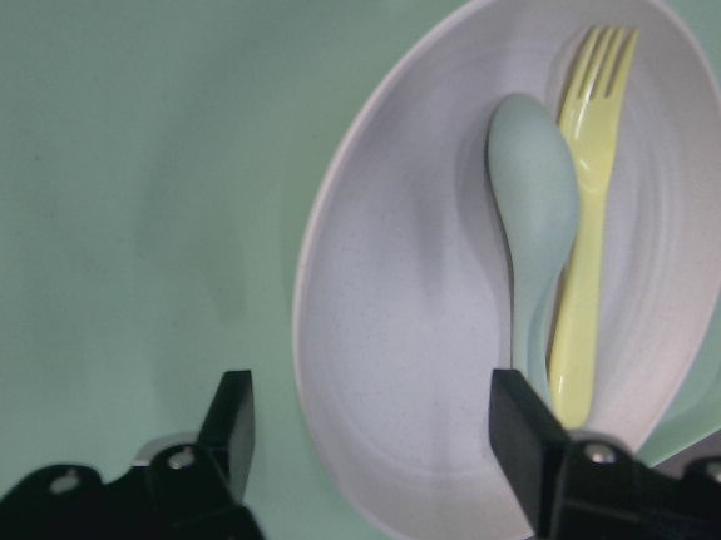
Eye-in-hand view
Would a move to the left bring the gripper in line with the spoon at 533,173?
No
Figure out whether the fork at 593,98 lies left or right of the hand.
right
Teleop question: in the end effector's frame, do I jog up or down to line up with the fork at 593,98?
up
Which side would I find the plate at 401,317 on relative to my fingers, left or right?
right
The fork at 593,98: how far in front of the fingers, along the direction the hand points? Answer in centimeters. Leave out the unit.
6.4
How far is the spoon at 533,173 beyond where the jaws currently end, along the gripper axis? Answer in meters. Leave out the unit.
0.042
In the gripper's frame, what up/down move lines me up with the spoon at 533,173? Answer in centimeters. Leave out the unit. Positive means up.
5.9
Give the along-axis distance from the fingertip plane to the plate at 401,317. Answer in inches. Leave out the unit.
1.6
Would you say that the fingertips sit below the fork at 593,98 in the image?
Yes
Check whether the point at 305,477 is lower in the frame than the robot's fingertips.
Yes
